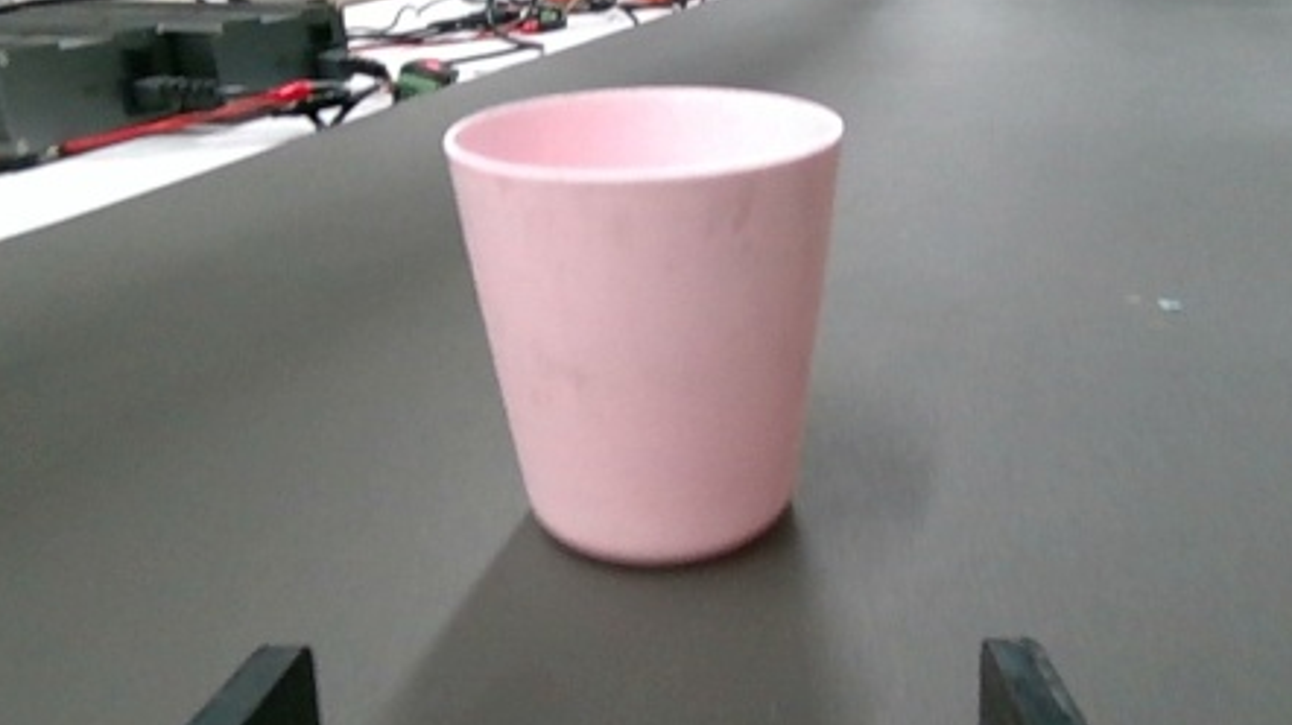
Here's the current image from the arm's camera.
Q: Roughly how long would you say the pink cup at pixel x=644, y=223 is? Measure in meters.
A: 0.101 meters end to end.
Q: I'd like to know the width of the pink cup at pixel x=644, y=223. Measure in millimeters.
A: The pink cup at pixel x=644, y=223: about 63 millimeters.
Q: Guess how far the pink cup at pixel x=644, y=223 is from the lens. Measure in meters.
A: Depth: 0.188 meters.
